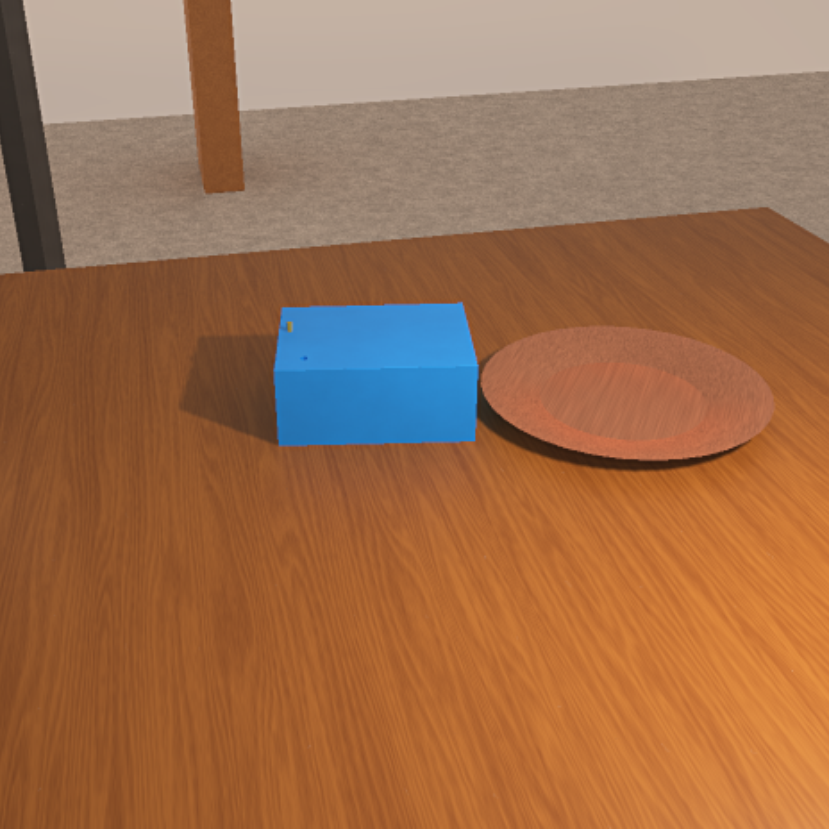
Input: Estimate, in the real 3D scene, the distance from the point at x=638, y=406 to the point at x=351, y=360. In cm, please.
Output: 27.1
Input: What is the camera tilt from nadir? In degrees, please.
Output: 61
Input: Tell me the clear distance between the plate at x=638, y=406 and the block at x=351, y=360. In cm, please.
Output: 1.2
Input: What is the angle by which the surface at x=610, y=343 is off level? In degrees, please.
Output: 15
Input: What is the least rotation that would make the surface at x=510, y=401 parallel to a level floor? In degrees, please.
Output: 14
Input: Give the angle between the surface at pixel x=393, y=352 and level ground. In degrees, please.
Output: 0
